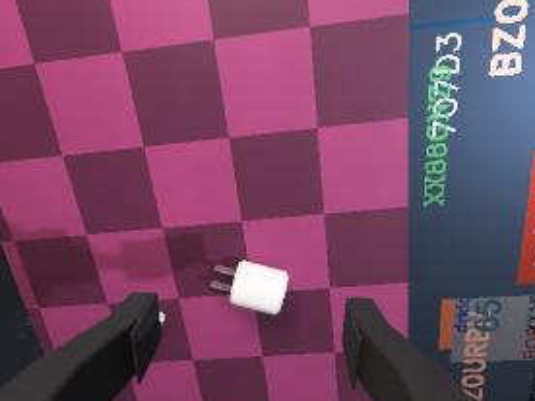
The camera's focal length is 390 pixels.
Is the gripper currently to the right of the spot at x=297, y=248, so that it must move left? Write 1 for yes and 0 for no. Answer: 0
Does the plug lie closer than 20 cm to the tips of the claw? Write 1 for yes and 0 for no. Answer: 1
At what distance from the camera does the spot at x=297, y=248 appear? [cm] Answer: Roughly 26.9 cm.
